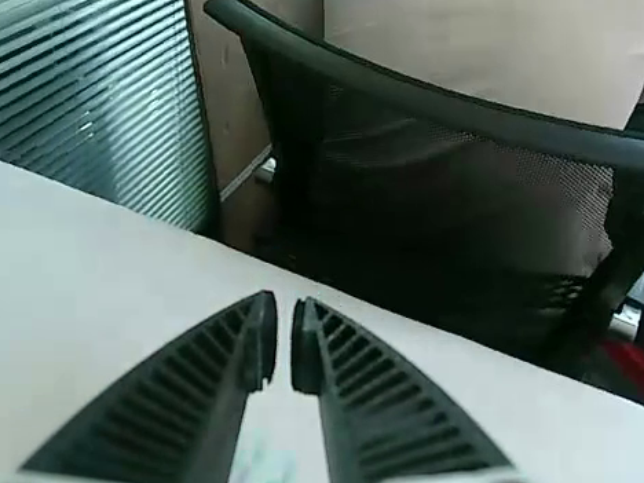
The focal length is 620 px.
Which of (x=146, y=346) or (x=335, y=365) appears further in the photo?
(x=146, y=346)

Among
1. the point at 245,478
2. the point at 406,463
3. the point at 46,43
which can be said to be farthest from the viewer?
the point at 46,43

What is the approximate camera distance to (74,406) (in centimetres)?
43.8

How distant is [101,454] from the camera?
8.6cm

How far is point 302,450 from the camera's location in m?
0.434

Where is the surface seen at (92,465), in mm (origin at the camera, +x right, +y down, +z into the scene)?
(-30, 29, 83)

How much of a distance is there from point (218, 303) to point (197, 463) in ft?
1.416

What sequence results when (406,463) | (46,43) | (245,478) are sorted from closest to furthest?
(406,463), (245,478), (46,43)

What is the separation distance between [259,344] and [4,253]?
481mm

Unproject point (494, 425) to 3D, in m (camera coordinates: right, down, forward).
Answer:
(0.126, 0.135, 0.466)

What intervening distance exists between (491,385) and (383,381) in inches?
16.28

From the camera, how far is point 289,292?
533 millimetres

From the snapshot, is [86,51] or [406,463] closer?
[406,463]

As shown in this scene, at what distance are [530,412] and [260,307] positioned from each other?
1.332 feet

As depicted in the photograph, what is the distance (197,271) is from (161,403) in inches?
17.64

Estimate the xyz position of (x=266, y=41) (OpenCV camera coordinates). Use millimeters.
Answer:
(-47, -169, 516)

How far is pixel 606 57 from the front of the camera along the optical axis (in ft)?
1.795

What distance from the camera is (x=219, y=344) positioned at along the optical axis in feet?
0.367

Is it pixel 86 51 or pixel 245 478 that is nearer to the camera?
pixel 245 478

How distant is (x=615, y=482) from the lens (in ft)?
1.465

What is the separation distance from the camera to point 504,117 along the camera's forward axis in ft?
1.532

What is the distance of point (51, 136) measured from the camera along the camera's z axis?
101.5 centimetres

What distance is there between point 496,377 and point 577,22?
1.018ft
